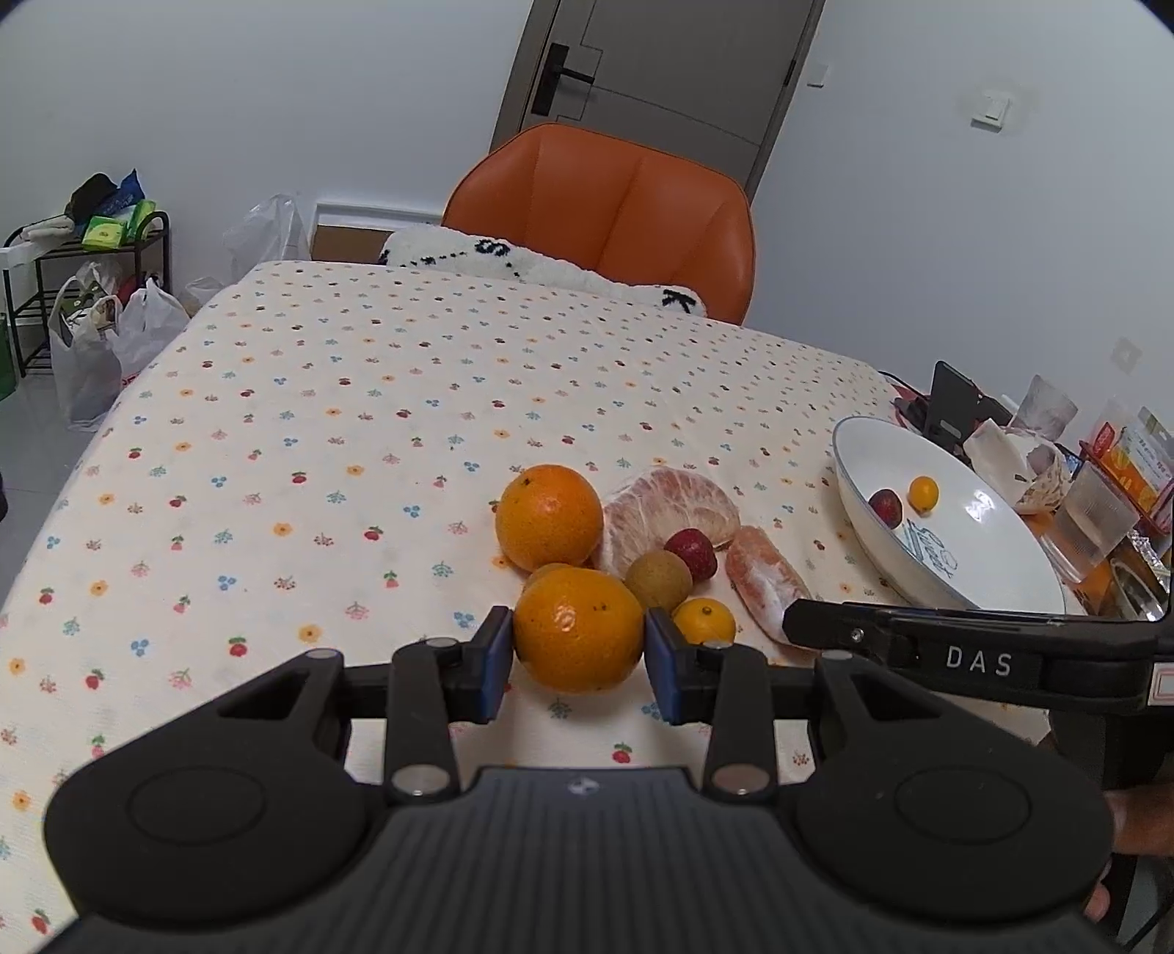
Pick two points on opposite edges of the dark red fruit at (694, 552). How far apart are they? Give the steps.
Actual span ≈ 2.4 cm
Edge pixels: (676, 532), (714, 575)
Span in the image = √((714 - 676)² + (575 - 532)²) = 57 px
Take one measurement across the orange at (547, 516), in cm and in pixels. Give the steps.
Actual span ≈ 4.1 cm
Edge pixels: (495, 522), (602, 510)
Span in the image = √((602 - 495)² + (522 - 510)²) = 108 px
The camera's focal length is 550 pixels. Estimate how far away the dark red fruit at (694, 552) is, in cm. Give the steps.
Depth = focal length · actual span / span in the image = 550 · 2.4 / 57 = 23.2 cm
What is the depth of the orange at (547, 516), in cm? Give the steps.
Depth = focal length · actual span / span in the image = 550 · 4.1 / 108 = 20.9 cm
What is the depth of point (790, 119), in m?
1.420
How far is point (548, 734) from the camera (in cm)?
16.3
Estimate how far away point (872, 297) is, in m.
1.183
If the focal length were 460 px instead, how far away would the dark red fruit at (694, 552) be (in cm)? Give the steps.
Depth = focal length · actual span / span in the image = 460 · 2.4 / 57 = 19.4 cm
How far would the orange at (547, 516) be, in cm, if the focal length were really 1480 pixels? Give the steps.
Depth = focal length · actual span / span in the image = 1480 · 4.1 / 108 = 56.2 cm
